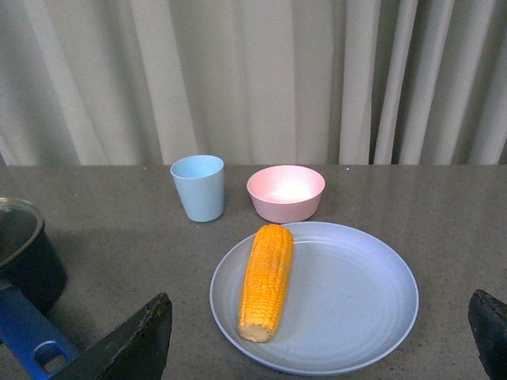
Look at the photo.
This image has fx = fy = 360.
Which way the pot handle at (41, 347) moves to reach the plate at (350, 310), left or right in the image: right.
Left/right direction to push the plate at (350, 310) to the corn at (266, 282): left.
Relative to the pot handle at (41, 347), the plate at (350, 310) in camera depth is farther.
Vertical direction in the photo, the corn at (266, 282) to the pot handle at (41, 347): down.
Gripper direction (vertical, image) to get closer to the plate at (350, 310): down.
